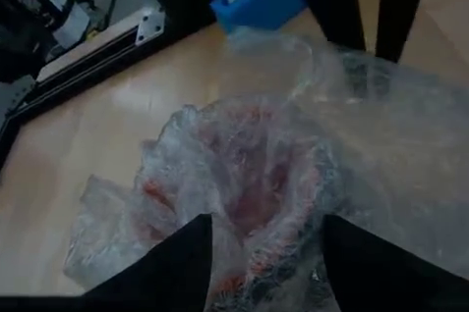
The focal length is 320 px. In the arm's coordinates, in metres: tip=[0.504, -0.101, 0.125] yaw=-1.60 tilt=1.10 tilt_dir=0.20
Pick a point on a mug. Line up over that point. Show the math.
Mug: at (257, 206)
Where the gripper would land: (265, 229)
Error right in the picture ≈ -0.004 m
Error up in the picture ≈ 0.013 m
Picture right, in the arm's axes = (cos(yaw), sin(yaw)) = (cos(-1.60), sin(-1.60)) = (-0.029, -1.000)
Picture up, in the arm's axes = (-sin(yaw), cos(yaw)) = (1.000, -0.029)
Move = error right × picture right + error up × picture up = -0.004 × (-0.029, -1.000) + 0.013 × (1.000, -0.029) = (0.013, 0.004) m
Target = tip + move = (0.504, -0.101) + (0.013, 0.004) = (0.517, -0.097) m
Distance to move = √(0.013² + 0.004²) = 0.014 m
Already lined up (within 0.02 m)? 0.014 < 0.02, so yes
